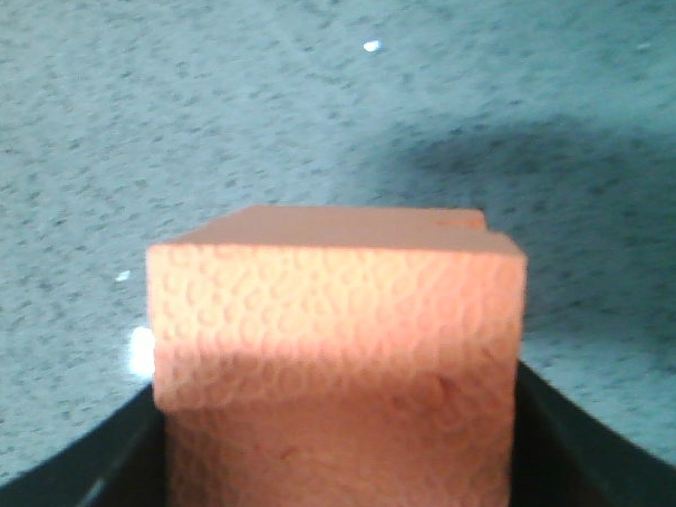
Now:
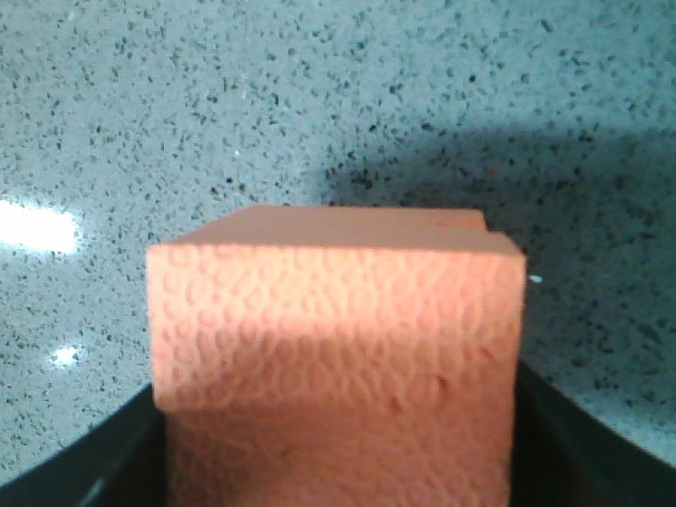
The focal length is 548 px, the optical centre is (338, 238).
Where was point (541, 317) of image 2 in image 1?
hidden
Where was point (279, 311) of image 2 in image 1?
moved
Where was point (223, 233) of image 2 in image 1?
moved
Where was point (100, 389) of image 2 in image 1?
out of view
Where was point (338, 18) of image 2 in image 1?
[19, 178]
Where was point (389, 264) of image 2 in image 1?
moved
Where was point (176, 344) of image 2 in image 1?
moved
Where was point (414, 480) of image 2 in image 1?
moved
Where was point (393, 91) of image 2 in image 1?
[58, 226]
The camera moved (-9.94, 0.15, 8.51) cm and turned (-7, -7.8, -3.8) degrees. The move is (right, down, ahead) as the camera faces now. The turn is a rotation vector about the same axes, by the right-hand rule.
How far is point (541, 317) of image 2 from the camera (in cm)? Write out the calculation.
In image 1: hidden, so can't triangulate
Depth ≈ 15.2 cm
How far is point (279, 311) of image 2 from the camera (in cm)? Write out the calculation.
In image 1: it moved, so can't triangulate
Depth ≈ 8.6 cm
